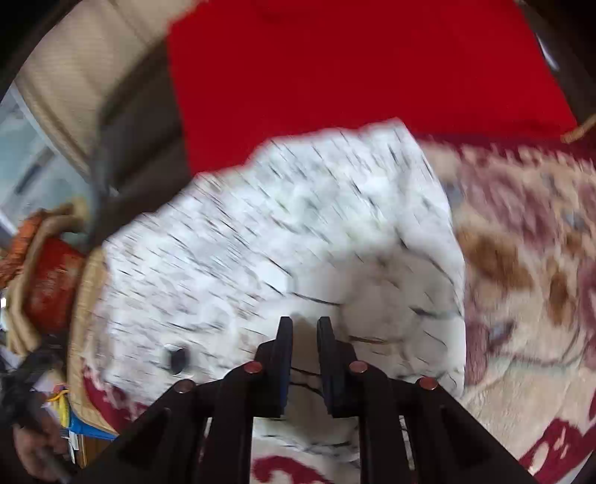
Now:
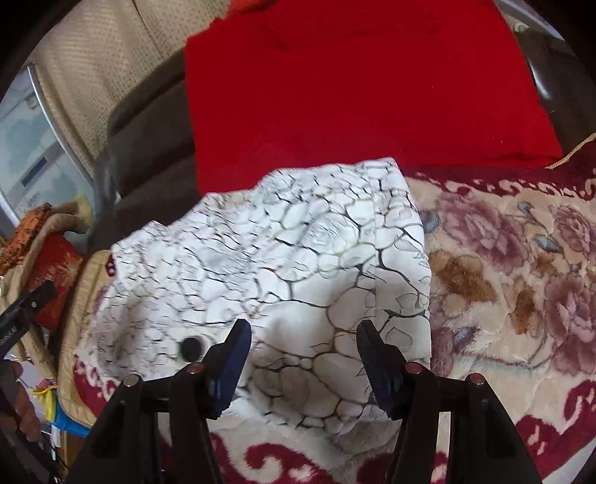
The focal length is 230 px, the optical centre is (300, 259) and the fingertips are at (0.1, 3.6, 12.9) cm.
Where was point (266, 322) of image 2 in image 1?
[262, 324]
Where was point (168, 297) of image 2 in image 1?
[157, 296]
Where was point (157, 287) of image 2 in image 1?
[146, 285]
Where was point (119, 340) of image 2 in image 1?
[113, 346]
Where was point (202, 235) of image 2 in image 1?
[193, 223]
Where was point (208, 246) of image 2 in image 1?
[199, 236]
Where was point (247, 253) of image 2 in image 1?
[245, 242]
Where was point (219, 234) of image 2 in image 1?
[211, 221]
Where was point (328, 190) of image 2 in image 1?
[333, 164]
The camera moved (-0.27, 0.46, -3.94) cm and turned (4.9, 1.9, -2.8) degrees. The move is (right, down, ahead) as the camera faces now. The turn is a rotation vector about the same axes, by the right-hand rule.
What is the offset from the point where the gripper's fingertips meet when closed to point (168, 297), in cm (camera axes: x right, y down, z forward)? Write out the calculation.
Match in image 1: (157, 296)
Lens distortion: too large to triangulate
Depth by eye ≈ 23.3 cm
Right of the camera ≈ -15.3 cm
Down from the camera ≈ 4.5 cm
From the fingertips = (right, down, depth) - fingertips = (-15.3, 4.5, 23.3) - (0.1, 3.6, 12.9) = (-15.4, 0.9, 10.4) cm
Would the fingertips close on that exact spot? no
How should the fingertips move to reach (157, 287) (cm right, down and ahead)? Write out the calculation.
Match in image 1: (146, 285)
Lens distortion: too large to triangulate
Depth by eye ≈ 25.2 cm
Right of the camera ≈ -18.3 cm
Down from the camera ≈ 3.7 cm
From the fingertips = (right, down, depth) - fingertips = (-18.3, 3.7, 25.2) - (0.1, 3.6, 12.9) = (-18.4, 0.1, 12.3) cm
Would the fingertips close on that exact spot? no
